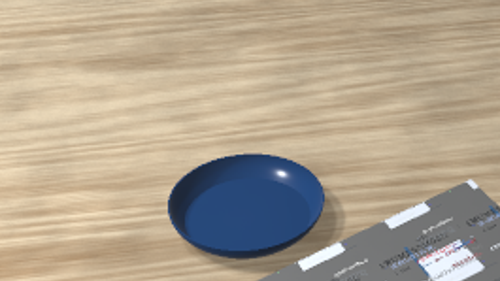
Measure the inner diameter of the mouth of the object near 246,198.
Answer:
0.11 meters
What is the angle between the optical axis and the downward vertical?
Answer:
56 degrees
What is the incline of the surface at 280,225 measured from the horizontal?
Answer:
0 degrees
